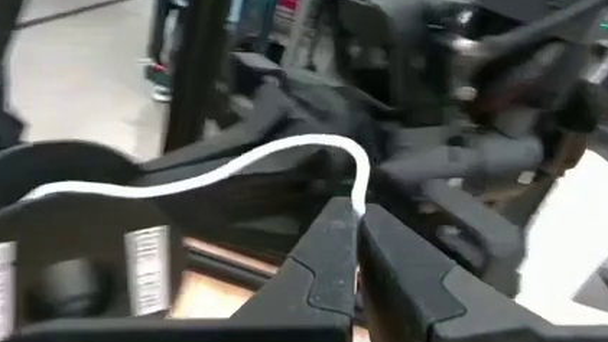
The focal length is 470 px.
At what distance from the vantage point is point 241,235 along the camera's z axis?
0.576ft

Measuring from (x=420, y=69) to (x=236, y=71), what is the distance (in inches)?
4.59

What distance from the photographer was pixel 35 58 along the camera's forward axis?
2.485 meters

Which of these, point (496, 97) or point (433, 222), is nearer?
point (433, 222)

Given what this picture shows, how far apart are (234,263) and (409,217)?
43.8cm

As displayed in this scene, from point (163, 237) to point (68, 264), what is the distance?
28 millimetres

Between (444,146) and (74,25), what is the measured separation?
3.330 meters

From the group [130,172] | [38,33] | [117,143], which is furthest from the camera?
[38,33]

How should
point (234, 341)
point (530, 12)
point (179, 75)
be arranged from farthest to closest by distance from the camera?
point (179, 75)
point (530, 12)
point (234, 341)

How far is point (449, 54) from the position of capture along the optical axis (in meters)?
0.167

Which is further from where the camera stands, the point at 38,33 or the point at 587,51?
the point at 38,33

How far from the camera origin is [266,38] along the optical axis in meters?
2.246

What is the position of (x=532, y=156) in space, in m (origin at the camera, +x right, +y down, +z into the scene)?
(0.117, -0.008, 0.237)

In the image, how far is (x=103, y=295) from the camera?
5.20 inches

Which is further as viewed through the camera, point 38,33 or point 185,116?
point 38,33

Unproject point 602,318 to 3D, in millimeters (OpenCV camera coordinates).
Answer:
(451, 222, 707)

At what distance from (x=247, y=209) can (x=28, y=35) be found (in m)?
3.086

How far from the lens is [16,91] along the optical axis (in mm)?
2155

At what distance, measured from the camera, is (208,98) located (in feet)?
1.499

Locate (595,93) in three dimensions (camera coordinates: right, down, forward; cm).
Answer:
(15.2, -4.1, 23.7)

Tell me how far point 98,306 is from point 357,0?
0.135 meters

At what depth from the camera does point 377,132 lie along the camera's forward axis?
0.188 meters

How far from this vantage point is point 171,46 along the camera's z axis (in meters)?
2.372
